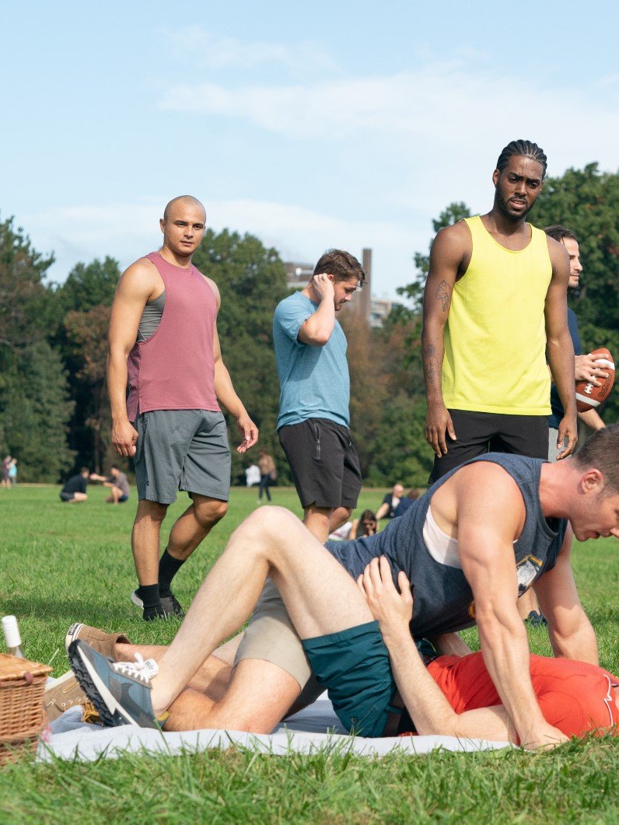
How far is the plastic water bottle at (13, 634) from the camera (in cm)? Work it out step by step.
Edges: (8, 614), (17, 657)
Real span ≈ 15.0 cm
Span in the image = √((17 − 8)² + (657 − 614)²) = 44 px
Focal length ≈ 1250 px
Distance from the camera = focal length × real span / span in the image = 1250 × 15.0 / 44 = 426.1 cm
